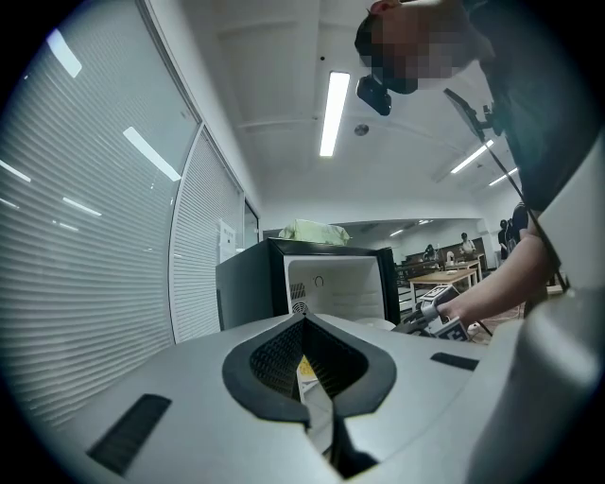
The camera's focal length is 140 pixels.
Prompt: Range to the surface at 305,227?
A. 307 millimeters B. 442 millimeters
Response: A. 307 millimeters

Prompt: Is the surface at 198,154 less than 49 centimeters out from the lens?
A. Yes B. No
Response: B. No

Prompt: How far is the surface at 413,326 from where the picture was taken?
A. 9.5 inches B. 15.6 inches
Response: A. 9.5 inches

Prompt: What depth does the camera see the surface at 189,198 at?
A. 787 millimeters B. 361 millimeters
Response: A. 787 millimeters

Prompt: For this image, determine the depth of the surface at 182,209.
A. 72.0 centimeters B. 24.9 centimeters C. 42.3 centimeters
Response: A. 72.0 centimeters

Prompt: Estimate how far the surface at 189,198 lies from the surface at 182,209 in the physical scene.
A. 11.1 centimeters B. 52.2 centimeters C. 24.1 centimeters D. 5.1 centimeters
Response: A. 11.1 centimeters

